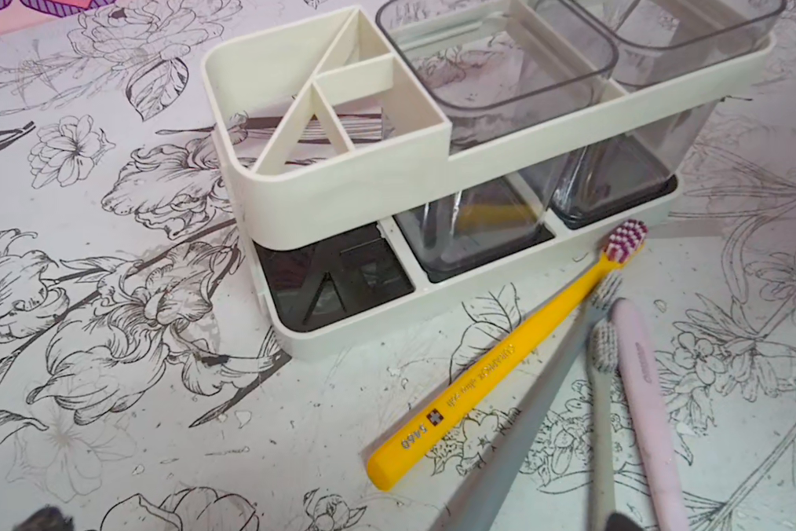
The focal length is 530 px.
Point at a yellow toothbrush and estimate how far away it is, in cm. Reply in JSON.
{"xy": [414, 439], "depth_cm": 21.9}
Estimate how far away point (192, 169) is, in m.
0.332
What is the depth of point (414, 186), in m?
0.188
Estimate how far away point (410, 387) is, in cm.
24.4
